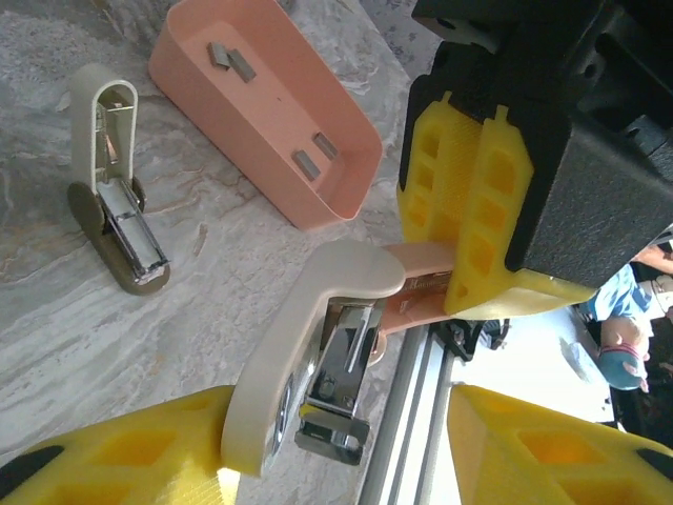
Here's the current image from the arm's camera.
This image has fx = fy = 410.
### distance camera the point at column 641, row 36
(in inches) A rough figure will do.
about 3 inches

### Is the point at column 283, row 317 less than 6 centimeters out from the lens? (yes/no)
no

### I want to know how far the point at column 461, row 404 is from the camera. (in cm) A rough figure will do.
about 8 centimeters

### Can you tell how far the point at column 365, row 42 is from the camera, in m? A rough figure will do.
about 0.54 meters

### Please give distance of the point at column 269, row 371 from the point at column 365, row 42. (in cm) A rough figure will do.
about 55 centimeters

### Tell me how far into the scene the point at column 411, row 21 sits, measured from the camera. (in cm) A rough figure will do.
about 61 centimeters

